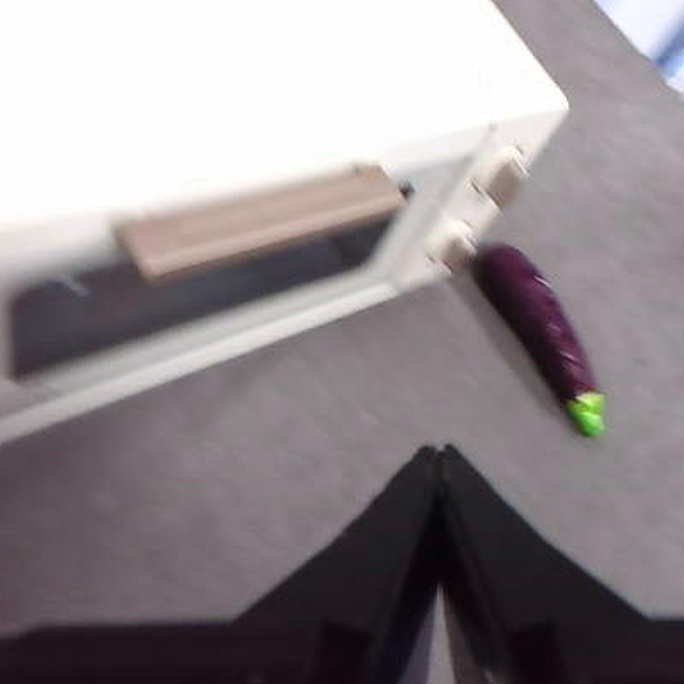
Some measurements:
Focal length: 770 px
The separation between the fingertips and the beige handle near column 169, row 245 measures 22.5 cm.
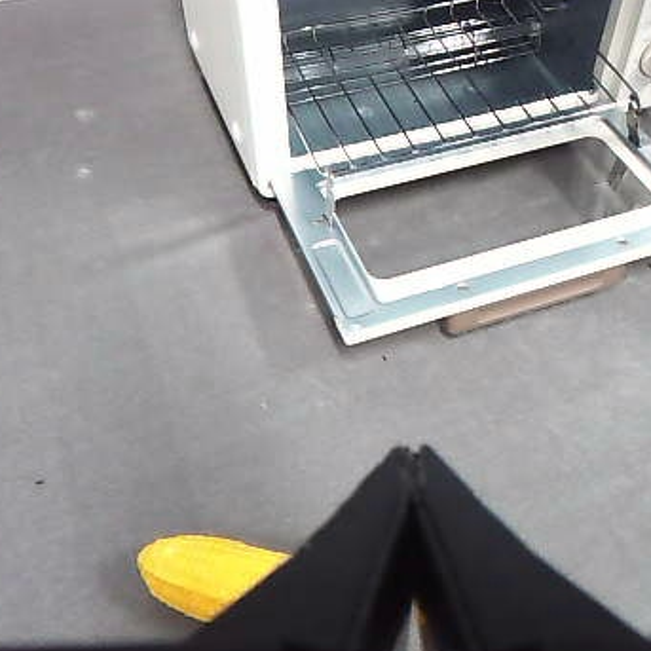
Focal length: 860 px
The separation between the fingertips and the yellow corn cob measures 34.4 cm.
